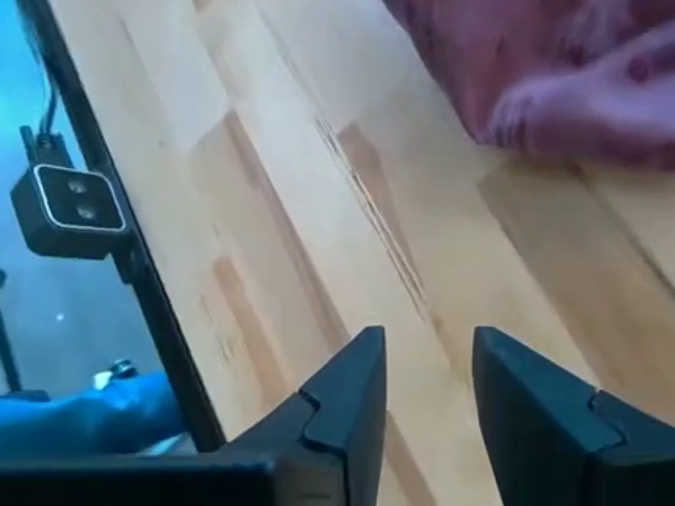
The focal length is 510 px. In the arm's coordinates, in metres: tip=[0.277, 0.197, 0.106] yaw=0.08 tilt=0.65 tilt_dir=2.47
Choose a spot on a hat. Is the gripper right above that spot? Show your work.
Hat: at (631, 69)
Spot straight below the gripper: (549, 320)
Error right in the picture ≈ 0.034 m
Error up in the picture ≈ 0.091 m
Picture right, in the arm's axes = (cos(yaw), sin(yaw)) = (cos(0.08), sin(0.08)) = (0.997, 0.080)
Picture up, in the arm's axes = (-sin(yaw), cos(yaw)) = (-0.080, 0.997)
Move = error right · picture right + error up · picture up = 0.034 · (0.997, 0.080) + 0.091 · (-0.080, 0.997) = (0.027, 0.093) m
Target = tip + move = (0.277, 0.197) + (0.027, 0.093) = (0.304, 0.290) m
Distance to move = √(0.027² + 0.093²) = 0.097 m
Lined up (within 0.02 m)? 0.097 ≥ 0.02, so no
